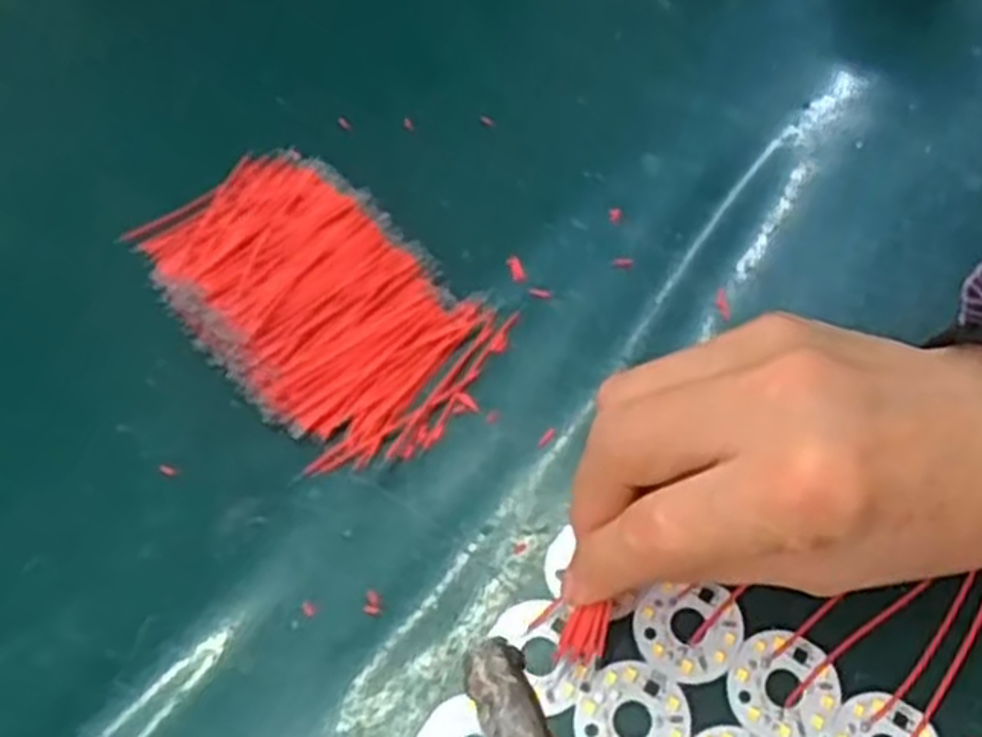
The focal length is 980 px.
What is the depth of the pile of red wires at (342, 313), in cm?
33.3
